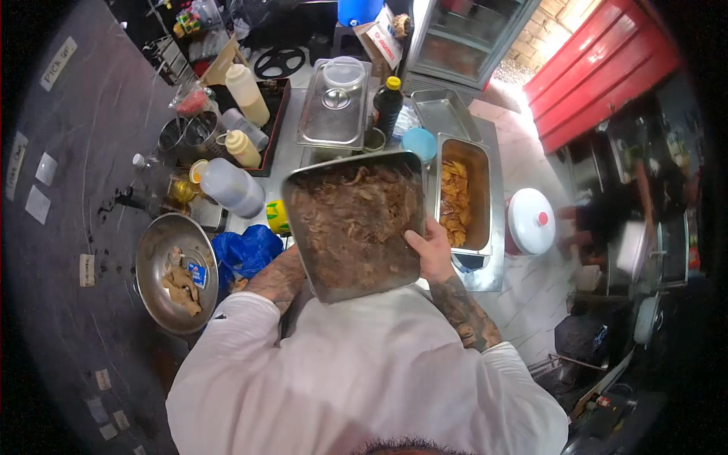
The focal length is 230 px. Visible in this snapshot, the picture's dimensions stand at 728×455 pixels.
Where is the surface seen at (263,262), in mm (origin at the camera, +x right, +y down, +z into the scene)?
(-240, 106, 522)

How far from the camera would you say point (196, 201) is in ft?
2.148

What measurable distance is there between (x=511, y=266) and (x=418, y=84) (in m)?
1.582

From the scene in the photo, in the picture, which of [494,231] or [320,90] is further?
[494,231]

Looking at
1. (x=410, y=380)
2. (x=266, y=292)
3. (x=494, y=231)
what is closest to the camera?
(x=410, y=380)

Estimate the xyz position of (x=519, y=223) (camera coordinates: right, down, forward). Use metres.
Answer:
(0.584, 0.022, 0.722)

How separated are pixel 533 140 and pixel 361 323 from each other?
238.1 centimetres

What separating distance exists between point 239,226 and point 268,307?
1.321 ft

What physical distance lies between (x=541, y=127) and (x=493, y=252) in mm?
2014

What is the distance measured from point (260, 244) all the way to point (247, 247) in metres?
0.033

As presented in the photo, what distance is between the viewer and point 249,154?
57.2 cm

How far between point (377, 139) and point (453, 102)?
382 millimetres

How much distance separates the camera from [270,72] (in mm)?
1604

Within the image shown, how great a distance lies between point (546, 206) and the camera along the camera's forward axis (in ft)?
2.450

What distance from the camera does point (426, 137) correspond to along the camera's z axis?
2.088 ft

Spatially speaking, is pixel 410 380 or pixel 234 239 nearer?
pixel 410 380

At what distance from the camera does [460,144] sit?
652mm

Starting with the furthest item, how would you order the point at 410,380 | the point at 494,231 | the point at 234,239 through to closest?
the point at 494,231 → the point at 234,239 → the point at 410,380

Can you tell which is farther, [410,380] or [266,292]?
[266,292]

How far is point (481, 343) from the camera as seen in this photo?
0.365 meters

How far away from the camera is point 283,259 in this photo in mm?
444

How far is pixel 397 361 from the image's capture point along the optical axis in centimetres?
25.2

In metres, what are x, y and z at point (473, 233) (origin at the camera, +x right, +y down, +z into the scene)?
(0.335, 0.045, 0.644)
